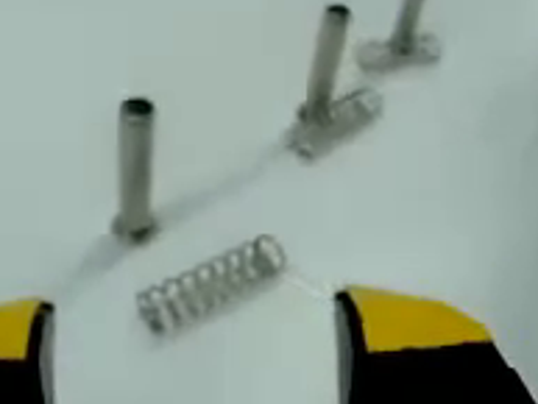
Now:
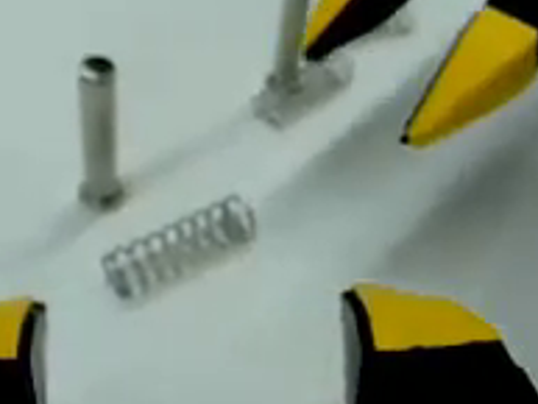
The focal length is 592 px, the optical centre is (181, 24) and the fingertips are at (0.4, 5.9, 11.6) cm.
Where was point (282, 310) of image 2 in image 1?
[307, 341]
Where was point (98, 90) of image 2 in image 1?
[137, 130]
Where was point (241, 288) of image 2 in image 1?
[270, 323]
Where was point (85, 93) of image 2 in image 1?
[123, 132]
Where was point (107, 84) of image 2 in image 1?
[146, 125]
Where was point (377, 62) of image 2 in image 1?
[405, 94]
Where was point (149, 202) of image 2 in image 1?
[181, 236]
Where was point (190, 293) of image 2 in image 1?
[221, 328]
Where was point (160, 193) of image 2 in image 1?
[192, 228]
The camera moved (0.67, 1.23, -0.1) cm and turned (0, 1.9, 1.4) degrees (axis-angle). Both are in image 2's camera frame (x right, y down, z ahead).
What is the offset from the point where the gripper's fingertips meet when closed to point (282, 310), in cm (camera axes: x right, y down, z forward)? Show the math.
In image 1: (307, 341)
Lens distortion: too large to triangulate
Depth: about 16.7 cm
Right of the camera: about 3.1 cm
Down from the camera: about 8.9 cm
Offset = (right, down, depth) - fingertips = (3.1, 8.9, 16.7) - (0.4, 5.9, 11.6) = (2.7, 3.0, 5.1) cm
Between the fingers? no
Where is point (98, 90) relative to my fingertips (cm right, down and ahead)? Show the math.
In image 1: (137, 130)
Lens distortion: small
With the camera's turn undone = (137, 130) rotated by (0, -1.9, -1.4) degrees = (120, 132)
Disparity in y = 132 - 90 = 42 px
Pixels from centre = 132 - 24 = 108 px
Depth = (focal length * move down - pixels from centre * move ahead) / disparity = (592 * 1.23 - 108 * (-0.1)) / 42 = (728.16 - (-10.8)) / 42 = 738.96 / 42 = 17.6 cm
Right of the camera = (x - centre x) * depth / focal length = (98 - 181) * 17.6 / 592 = -2.5 cm
Down from the camera = (y - centre y) * depth / focal length = (90 - 24) * 17.6 / 592 = 2.0 cm
Offset = (right, down, depth) - fingertips = (-2.5, 2.0, 17.6) - (0.4, 5.9, 11.6) = (-2.9, -3.9, 6.0) cm
Between the fingers? no
